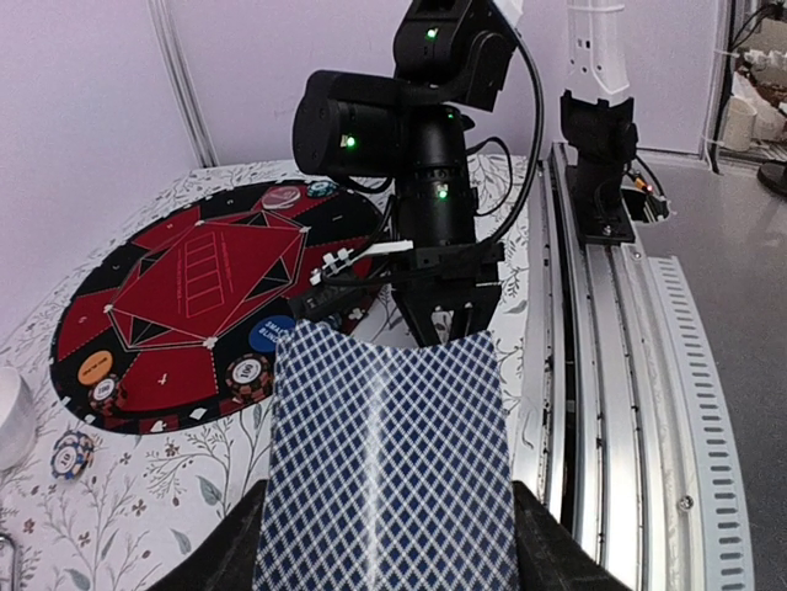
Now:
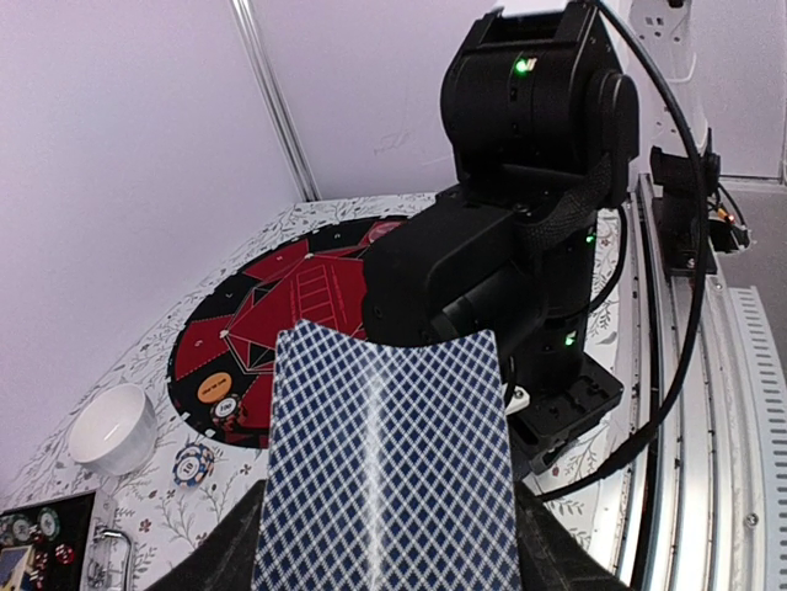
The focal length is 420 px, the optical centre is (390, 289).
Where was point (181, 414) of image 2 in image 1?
[62, 398]
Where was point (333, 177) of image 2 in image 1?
[232, 142]
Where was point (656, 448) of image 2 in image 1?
[574, 426]
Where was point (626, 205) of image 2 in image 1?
[537, 172]
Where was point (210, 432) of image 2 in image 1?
[90, 418]
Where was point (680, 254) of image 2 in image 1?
[595, 221]
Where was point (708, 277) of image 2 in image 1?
[626, 246]
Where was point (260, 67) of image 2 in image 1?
[162, 24]
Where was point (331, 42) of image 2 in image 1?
out of view
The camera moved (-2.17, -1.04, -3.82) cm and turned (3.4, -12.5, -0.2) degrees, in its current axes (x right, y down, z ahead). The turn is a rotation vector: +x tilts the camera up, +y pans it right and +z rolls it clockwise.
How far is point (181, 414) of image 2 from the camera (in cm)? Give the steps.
In image 1: (62, 398)
Lens distortion: too large to triangulate
Depth by eye ~ 45.3 cm
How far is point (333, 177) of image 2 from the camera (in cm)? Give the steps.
In image 1: (232, 142)
Lens distortion: too large to triangulate
Depth by eye ~ 95.0 cm
